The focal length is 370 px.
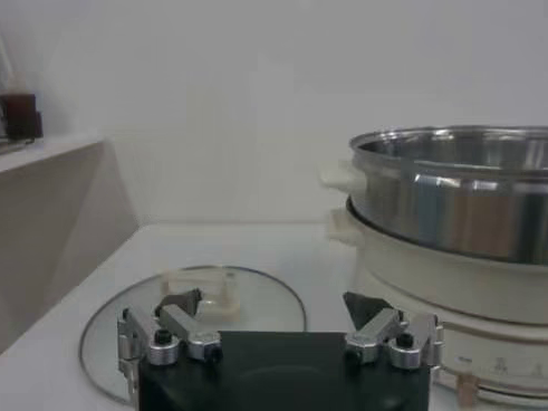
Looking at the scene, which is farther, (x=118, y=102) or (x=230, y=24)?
(x=118, y=102)

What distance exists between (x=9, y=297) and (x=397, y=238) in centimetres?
102.2

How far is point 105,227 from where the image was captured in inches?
34.27

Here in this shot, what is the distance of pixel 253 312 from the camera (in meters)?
0.502

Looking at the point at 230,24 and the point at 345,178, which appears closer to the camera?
the point at 345,178

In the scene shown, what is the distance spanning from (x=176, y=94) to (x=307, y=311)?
512mm

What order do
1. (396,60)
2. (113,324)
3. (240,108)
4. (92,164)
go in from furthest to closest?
(92,164), (240,108), (396,60), (113,324)

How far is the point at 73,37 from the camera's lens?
0.731 meters

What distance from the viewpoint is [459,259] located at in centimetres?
31.2

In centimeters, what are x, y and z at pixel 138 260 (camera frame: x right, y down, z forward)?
(-24.6, 10.0, 65.8)

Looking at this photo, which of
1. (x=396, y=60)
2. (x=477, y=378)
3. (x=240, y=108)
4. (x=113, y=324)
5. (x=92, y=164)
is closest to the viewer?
(x=477, y=378)

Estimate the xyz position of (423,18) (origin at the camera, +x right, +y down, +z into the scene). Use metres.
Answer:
(0.267, -0.334, 0.663)

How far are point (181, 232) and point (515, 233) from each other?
609mm

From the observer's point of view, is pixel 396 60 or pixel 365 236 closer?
pixel 365 236

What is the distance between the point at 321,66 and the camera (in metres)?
0.708

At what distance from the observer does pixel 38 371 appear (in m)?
0.414

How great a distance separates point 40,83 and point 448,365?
88.7 cm

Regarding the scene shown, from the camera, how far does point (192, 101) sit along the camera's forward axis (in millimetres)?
753

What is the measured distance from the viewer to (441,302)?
0.344 meters

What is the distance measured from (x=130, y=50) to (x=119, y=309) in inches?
20.29

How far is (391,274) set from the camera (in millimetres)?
376

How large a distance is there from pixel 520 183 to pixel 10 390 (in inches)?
21.03

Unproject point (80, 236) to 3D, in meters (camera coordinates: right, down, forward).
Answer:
(-0.475, 0.075, 0.880)
